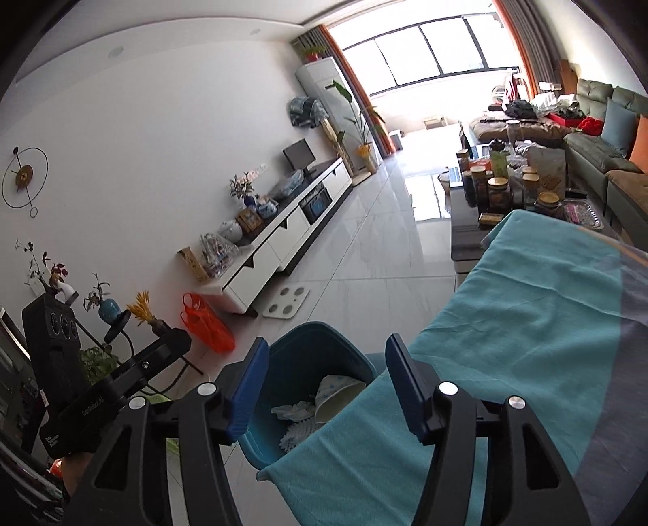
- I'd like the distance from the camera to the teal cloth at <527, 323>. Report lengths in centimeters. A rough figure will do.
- 17 centimeters
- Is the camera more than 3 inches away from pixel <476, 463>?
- yes
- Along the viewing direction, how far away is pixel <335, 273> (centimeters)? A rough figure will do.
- 169 centimeters
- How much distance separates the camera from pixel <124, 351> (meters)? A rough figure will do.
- 1.14 meters
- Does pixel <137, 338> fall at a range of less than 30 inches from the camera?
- no
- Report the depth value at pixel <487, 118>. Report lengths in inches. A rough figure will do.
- 68 inches
